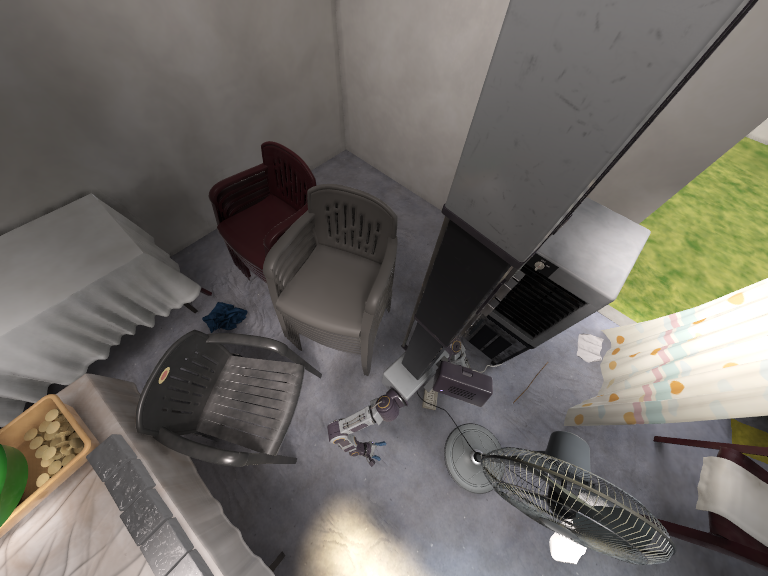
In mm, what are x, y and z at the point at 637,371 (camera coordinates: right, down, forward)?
(1628, 536, 1808)

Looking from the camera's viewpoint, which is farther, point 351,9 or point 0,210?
point 351,9

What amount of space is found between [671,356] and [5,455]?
2.937 metres

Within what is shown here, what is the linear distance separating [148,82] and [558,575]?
11.934ft

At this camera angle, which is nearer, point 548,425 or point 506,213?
point 506,213

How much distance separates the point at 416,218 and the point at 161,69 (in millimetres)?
2068

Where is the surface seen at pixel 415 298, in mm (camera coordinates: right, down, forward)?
(262, 87, 2338)

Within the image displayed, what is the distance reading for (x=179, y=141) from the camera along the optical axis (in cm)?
195.5

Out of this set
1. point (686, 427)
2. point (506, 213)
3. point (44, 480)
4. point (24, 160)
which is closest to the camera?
point (506, 213)

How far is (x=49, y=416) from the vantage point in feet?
3.502

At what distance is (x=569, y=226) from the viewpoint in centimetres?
123.7

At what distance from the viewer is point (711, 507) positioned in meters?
1.392

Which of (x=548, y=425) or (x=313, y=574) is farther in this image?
(x=548, y=425)

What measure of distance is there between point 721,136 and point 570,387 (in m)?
1.617

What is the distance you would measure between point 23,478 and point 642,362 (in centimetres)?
296.5

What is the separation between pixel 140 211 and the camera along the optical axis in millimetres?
2036

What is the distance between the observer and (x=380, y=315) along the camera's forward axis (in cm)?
148.8

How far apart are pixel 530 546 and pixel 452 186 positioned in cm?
212.8

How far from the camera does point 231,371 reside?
5.166 ft

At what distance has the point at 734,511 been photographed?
1.359m

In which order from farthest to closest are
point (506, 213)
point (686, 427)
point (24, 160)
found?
point (686, 427)
point (24, 160)
point (506, 213)

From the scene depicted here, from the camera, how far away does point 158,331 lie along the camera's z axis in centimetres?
209.9

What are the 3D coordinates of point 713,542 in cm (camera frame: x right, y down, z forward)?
(156.8, 121.1, 134.0)
